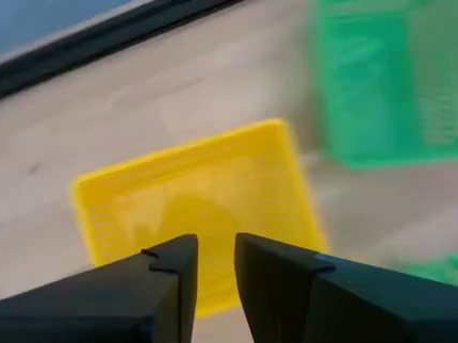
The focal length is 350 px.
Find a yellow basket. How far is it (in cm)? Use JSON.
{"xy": [214, 188], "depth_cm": 27.9}
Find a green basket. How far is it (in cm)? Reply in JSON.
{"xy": [404, 49], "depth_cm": 30.3}
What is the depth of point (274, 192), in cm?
27.6
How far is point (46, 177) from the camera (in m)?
0.285
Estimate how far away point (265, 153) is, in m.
0.265
